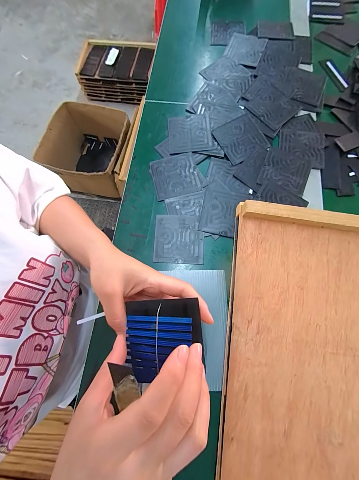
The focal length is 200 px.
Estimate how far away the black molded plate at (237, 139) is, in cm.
35.9
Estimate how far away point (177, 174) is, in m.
0.35
